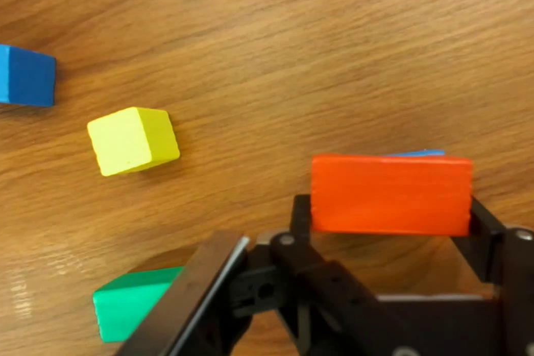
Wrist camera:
A grasp on the orange block at (391, 195) requires a jaw opening of about 3 cm.
